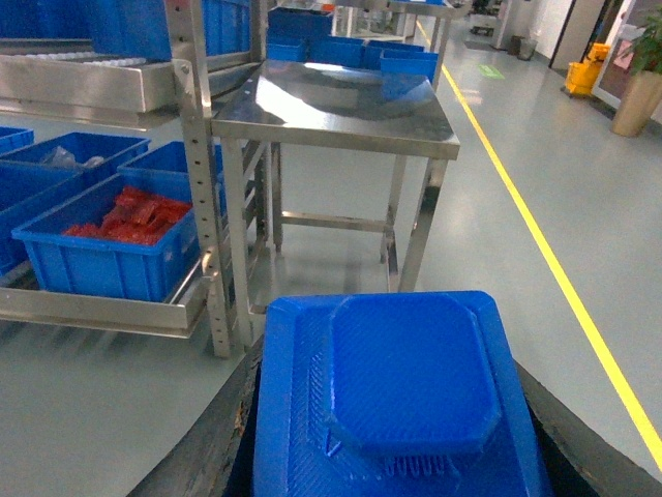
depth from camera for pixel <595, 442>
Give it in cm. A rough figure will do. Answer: About 7 cm.
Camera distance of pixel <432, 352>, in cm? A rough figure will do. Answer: About 7 cm.
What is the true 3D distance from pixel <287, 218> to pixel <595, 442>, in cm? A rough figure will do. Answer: About 170 cm.
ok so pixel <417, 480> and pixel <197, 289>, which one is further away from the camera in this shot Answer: Pixel <197, 289>.
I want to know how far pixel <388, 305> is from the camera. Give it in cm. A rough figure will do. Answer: About 8 cm.
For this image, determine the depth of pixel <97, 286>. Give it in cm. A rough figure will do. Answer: About 102 cm.
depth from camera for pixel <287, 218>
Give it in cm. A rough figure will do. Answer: About 174 cm.
